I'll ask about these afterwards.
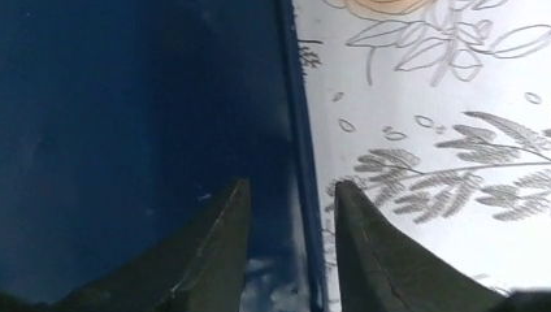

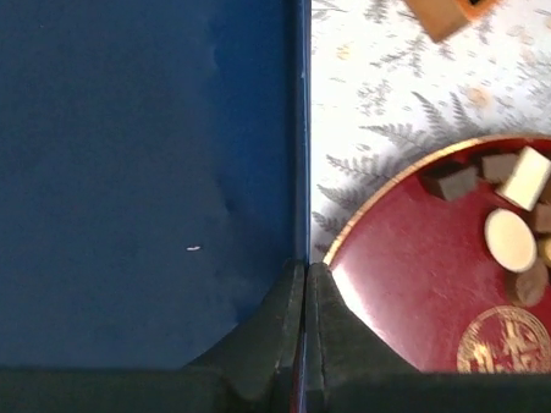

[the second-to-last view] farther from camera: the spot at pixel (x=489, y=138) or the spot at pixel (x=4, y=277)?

the spot at pixel (x=4, y=277)

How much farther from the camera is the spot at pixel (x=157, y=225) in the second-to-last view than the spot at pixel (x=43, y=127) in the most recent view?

1.4 in

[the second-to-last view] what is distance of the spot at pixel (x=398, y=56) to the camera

6.9 in

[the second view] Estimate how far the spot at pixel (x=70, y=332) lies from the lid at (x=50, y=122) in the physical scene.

2.6 in

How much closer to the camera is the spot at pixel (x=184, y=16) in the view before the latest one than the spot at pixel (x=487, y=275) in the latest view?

6.4 in

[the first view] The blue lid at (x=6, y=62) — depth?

7.6 in

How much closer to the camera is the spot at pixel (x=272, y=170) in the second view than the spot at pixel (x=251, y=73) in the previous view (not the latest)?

1.2 in

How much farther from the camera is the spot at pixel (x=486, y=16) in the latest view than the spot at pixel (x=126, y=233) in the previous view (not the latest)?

5.8 in

